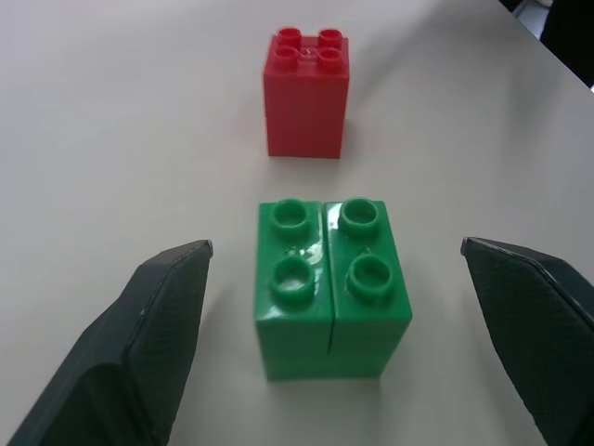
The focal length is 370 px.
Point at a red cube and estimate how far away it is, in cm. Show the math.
Location: (306, 70)
Edge pixels: (304, 156), (307, 36)
Size in pixels = sqrt((307 - 304)**2 + (156 - 36)**2) = 120 px
Real size ~ 4.8 cm
Depth = focal length * real size / size in pixels = 370 * 4.8 / 120 = 14.8 cm
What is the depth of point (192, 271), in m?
0.09
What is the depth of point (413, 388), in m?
0.09
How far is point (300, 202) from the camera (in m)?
0.09
